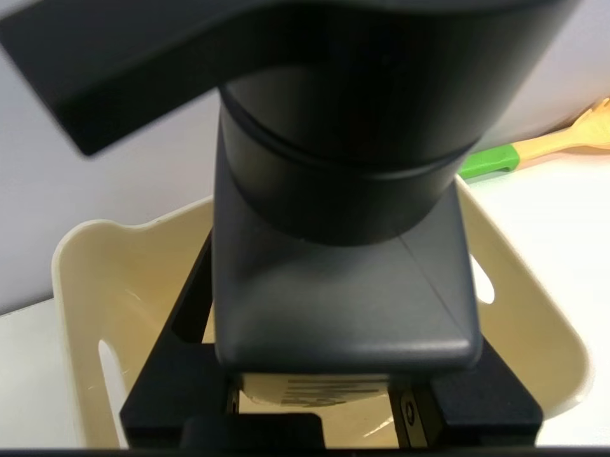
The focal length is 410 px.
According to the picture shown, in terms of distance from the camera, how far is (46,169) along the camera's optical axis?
0.163 meters

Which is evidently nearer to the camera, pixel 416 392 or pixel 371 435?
pixel 416 392

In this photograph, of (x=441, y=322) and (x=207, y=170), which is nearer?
(x=441, y=322)

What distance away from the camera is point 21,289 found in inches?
8.95

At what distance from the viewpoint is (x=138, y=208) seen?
0.209 m

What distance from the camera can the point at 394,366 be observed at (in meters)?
0.068

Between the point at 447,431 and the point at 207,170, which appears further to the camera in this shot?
the point at 207,170

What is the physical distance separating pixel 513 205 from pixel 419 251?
22.2 centimetres

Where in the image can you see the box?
(528, 330)

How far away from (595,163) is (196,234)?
10.19 inches

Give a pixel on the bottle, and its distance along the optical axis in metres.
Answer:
(343, 280), 0.070 metres

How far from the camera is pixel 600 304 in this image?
0.768 ft

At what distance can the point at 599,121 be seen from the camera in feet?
0.916

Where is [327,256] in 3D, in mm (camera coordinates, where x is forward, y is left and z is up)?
(71, -4, -5)

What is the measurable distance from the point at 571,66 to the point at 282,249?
0.819ft

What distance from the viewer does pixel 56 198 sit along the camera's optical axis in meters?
0.180

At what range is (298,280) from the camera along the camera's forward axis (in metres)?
0.069

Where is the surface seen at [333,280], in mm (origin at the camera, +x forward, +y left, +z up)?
(69, -5, -9)

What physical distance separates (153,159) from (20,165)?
0.176 feet
